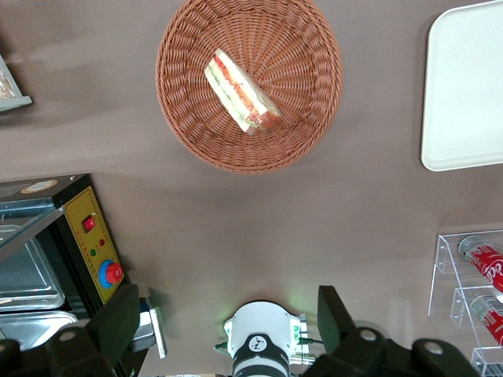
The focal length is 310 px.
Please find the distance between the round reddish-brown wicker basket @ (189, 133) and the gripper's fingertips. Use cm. roughly 41 centimeters
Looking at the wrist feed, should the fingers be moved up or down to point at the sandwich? Move up in the image.
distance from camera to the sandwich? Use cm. That's 44 centimeters.
